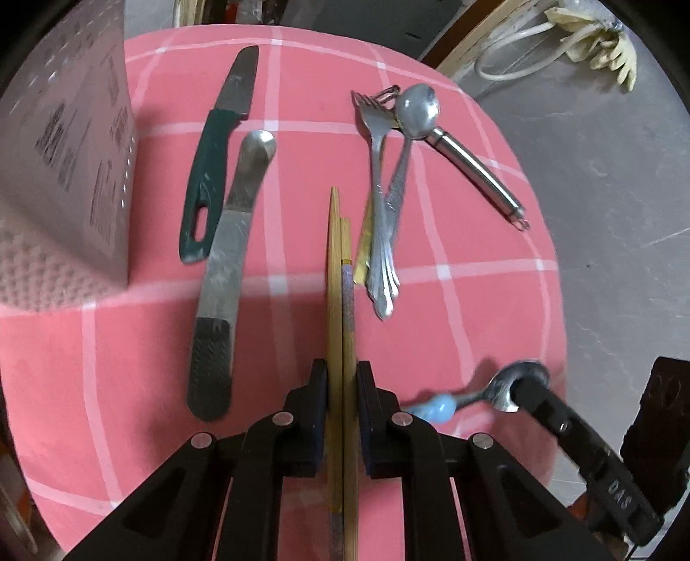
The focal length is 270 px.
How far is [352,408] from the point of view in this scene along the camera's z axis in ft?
0.346

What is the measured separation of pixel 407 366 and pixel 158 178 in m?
0.168

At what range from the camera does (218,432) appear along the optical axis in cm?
9.8

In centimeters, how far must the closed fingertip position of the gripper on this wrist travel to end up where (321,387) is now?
3.2

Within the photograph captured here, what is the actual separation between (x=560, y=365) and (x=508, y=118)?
2.308 feet

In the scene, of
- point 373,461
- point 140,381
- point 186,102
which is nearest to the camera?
point 373,461

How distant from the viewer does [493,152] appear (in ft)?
0.647

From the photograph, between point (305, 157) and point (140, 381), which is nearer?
point (140, 381)

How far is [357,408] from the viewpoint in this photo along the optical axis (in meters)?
0.105

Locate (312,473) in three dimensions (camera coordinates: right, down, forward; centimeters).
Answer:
(-0.8, 5.0, 6.5)

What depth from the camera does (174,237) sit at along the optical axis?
0.350ft

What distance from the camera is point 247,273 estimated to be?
0.118m

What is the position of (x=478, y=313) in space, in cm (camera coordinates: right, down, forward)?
(8.9, 0.9, 15.7)

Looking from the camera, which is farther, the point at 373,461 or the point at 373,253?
the point at 373,253

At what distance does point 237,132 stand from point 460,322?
17.6 cm

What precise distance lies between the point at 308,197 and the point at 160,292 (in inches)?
3.53

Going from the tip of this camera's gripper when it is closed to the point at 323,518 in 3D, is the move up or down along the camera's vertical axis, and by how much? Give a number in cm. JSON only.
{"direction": "down", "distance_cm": 7.5}

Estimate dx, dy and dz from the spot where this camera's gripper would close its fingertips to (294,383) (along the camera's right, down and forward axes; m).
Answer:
(-0.021, 0.003, -0.015)

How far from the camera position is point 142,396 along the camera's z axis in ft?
0.290

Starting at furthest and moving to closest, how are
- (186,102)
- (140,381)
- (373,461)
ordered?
(186,102), (140,381), (373,461)

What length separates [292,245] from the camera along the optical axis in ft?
0.421

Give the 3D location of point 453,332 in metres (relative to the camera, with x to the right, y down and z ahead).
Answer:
(0.067, 0.019, 0.149)

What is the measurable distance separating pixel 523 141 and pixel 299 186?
2.353 feet

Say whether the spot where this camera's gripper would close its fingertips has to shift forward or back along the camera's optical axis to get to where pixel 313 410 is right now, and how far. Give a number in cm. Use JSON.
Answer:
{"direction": "back", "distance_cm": 4.6}

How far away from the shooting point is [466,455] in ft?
0.214

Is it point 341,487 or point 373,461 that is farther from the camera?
point 341,487

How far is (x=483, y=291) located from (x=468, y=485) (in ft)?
0.437
